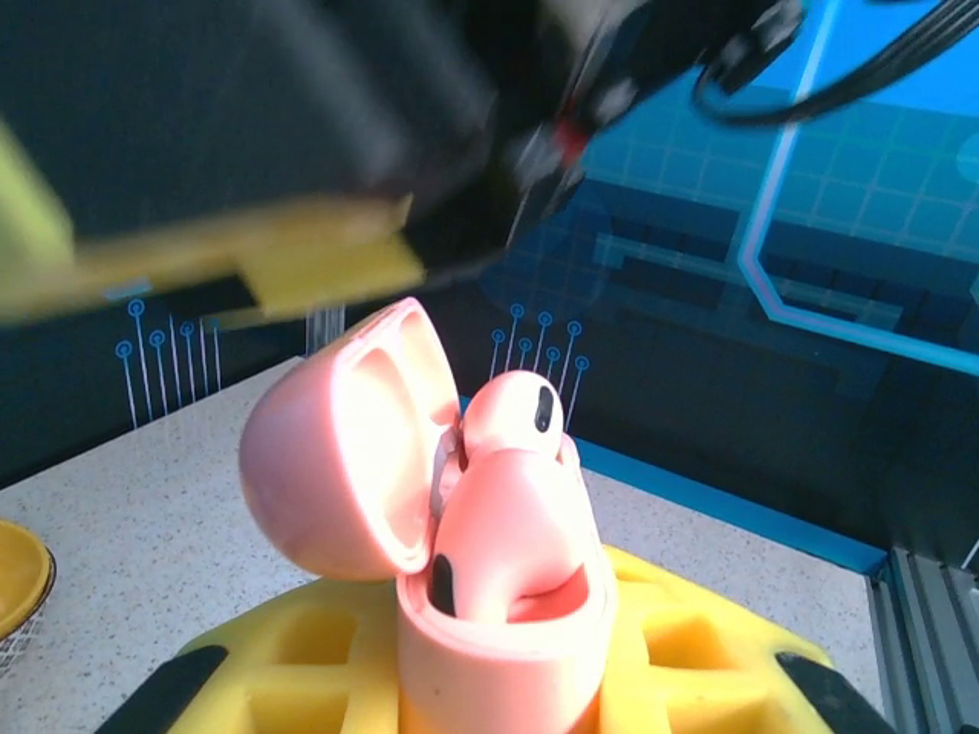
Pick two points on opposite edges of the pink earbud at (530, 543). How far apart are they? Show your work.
Actual span ≈ 1.4 cm
Edge pixels: (441, 521), (585, 557)
Span in the image = √((585 − 441)² + (557 − 521)²) = 148 px
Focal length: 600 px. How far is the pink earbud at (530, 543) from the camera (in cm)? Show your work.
Depth = focal length × actual span ÷ span in the image = 600 × 1.4 ÷ 148 = 5.7 cm
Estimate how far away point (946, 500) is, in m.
0.575
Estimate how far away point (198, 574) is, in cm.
45.7
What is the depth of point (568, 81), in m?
0.086
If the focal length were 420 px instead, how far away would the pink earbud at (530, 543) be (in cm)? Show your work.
Depth = focal length × actual span ÷ span in the image = 420 × 1.4 ÷ 148 = 4.0 cm
